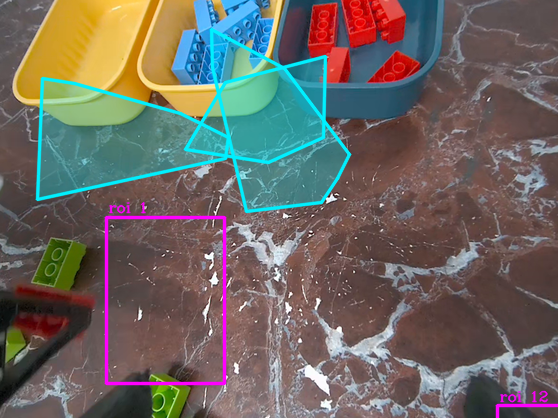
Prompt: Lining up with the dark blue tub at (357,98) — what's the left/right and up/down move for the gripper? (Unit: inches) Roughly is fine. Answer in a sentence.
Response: Before approaching the dark blue tub at (357,98), the arm must first move 2 inches to the right and 1 inch up.

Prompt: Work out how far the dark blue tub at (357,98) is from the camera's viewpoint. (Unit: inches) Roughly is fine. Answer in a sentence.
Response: As far as I can tell, the dark blue tub at (357,98) is 13 inches from the camera.

